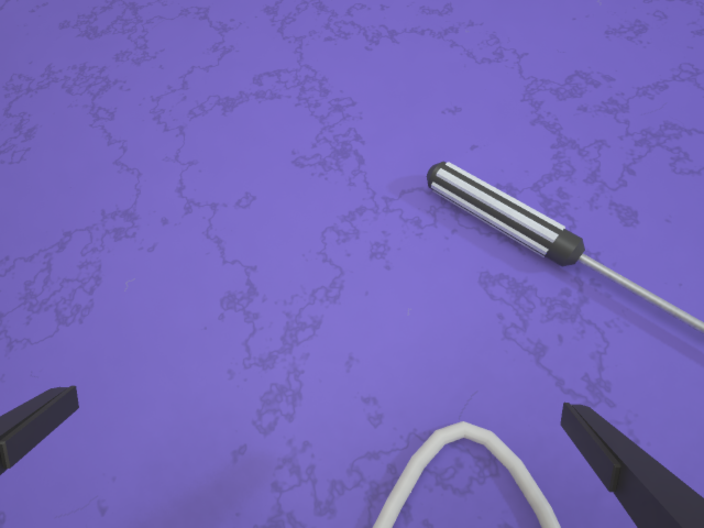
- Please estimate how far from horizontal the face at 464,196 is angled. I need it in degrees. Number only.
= 53
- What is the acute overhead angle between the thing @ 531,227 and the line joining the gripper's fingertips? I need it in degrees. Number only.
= 39
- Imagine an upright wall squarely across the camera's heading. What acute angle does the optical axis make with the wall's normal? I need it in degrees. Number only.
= 61
